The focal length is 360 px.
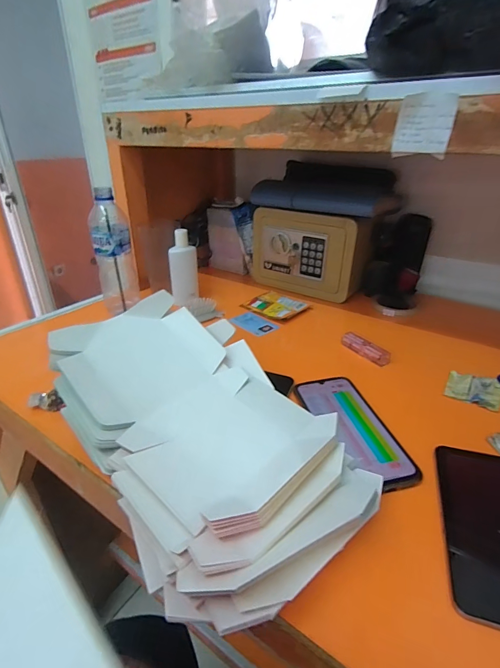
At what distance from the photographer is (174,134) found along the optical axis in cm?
57.0

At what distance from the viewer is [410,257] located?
2.307 ft

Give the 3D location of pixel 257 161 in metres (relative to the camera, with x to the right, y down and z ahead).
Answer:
(0.020, -0.424, 0.885)

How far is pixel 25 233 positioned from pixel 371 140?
2.03 metres

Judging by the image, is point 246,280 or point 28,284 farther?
point 28,284

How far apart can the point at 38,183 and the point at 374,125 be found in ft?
6.77

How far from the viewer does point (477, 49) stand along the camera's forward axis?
343 mm

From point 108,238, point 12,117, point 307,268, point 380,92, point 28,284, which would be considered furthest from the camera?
point 28,284

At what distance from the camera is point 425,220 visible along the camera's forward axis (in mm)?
685

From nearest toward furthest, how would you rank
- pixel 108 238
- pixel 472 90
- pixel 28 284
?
pixel 472 90 < pixel 108 238 < pixel 28 284

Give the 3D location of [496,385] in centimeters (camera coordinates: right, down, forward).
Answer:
(32.6, 6.8, 47.7)

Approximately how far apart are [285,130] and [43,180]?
6.494 ft

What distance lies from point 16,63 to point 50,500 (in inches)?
74.40

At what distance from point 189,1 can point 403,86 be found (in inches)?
29.50

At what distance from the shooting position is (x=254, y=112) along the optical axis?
0.48 m

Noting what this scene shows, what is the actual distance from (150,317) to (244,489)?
262mm

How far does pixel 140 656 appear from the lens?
0.41 m

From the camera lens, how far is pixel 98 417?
1.199 feet

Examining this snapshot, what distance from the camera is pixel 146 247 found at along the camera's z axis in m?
0.73

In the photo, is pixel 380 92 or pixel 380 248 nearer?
pixel 380 92

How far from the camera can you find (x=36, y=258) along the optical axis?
6.674 feet

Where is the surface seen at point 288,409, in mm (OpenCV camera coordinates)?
(42, 83, 397)
